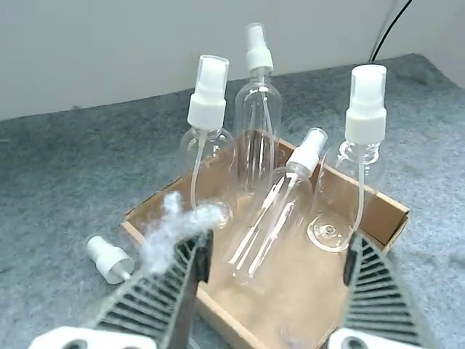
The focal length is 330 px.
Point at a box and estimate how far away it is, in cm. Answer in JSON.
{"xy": [301, 312], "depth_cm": 23.3}
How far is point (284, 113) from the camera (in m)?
0.401
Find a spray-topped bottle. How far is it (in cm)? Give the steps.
Pixel: (278, 209)
Opposite edges: (238, 279), (326, 136)
Apparent size = √((326 − 238)² + (279 − 136)²) = 168 px
Real size ≈ 14.0 cm
Distance from the camera = focal length × real size / apparent size = 330 × 14.0 / 168 = 27.5 cm
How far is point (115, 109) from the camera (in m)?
0.403
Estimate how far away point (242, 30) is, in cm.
40.7
